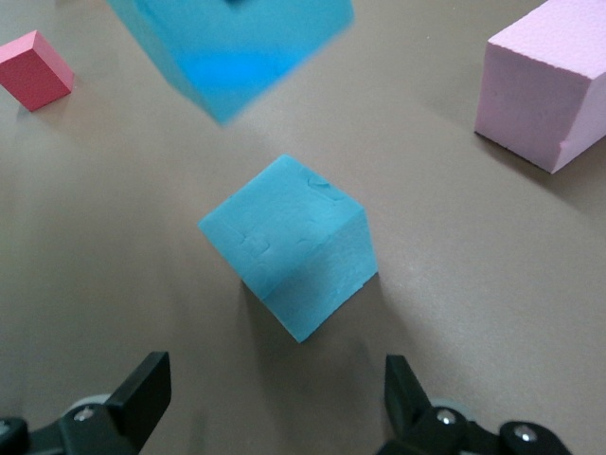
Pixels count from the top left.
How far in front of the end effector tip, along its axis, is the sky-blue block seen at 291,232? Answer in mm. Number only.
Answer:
8
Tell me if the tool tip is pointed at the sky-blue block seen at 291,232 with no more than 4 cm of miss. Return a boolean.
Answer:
False
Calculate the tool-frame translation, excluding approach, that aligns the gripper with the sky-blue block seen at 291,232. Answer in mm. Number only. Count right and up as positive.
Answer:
[4, 58]
